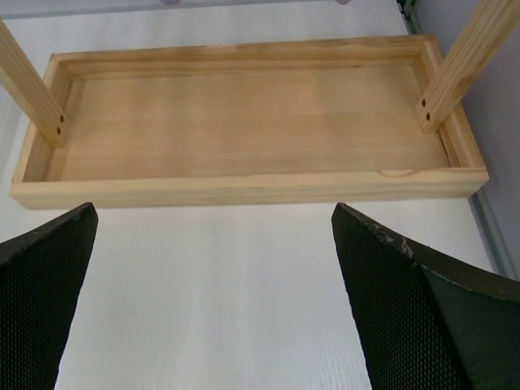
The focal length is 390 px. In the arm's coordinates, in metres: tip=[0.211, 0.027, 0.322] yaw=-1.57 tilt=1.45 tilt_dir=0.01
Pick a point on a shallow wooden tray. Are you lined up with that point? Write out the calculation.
Shallow wooden tray: at (252, 116)
Where the gripper would land if it went straight down: (237, 334)
Offset right in the image ≈ 0.028 m
Offset up in the image ≈ 0.288 m
Image right, in the arm's axes = (cos(yaw), sin(yaw)) = (cos(-1.57), sin(-1.57)) = (0.001, -1.000)
Image up, in the arm's axes = (-sin(yaw), cos(yaw)) = (1.000, 0.001)
Move = offset right * image right + offset up * image up = 0.028 * (0.001, -1.000) + 0.288 * (1.000, 0.001) = (0.288, -0.028) m
New position = tip + move = (0.211, 0.027) + (0.288, -0.028) = (0.499, -0.001) m
Length of the move = sqrt(0.288^2 + (-0.028)^2) = 0.289 m
Lined up (within 0.02 m)? 0.289 >= 0.02, so no
